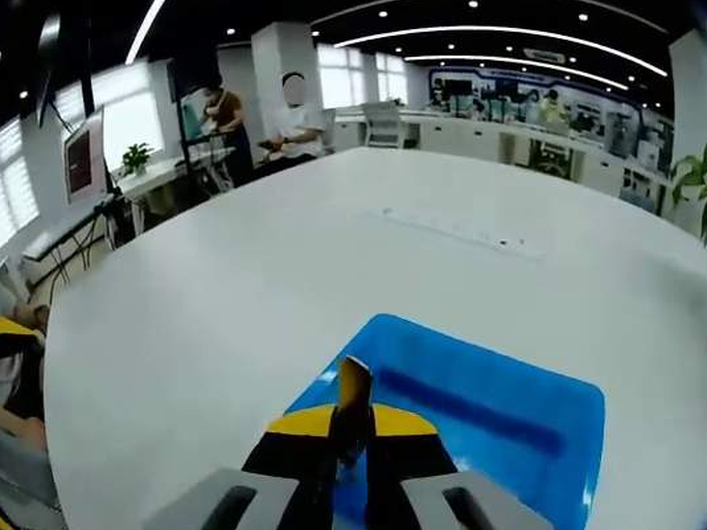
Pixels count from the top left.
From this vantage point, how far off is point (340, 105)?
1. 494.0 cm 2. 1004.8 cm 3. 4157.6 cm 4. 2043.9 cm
1. 494.0 cm
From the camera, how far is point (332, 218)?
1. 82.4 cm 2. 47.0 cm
2. 47.0 cm
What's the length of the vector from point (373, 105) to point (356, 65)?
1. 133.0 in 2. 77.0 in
1. 133.0 in
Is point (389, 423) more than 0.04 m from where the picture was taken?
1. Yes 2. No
1. Yes
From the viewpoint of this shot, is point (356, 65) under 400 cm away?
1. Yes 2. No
2. No
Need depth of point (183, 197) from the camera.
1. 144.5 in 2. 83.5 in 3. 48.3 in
2. 83.5 in
